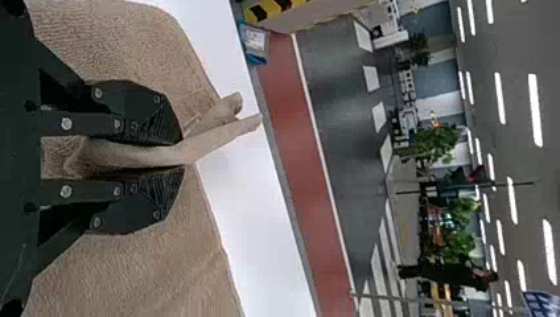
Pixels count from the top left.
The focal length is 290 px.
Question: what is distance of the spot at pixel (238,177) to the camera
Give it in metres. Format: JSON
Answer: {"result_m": 0.369}

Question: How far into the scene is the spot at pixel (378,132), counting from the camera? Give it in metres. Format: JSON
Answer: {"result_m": 6.458}

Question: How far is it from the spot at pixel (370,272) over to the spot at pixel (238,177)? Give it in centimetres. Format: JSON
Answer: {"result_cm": 440.2}

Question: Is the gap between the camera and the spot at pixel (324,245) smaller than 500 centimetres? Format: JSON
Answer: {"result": true}

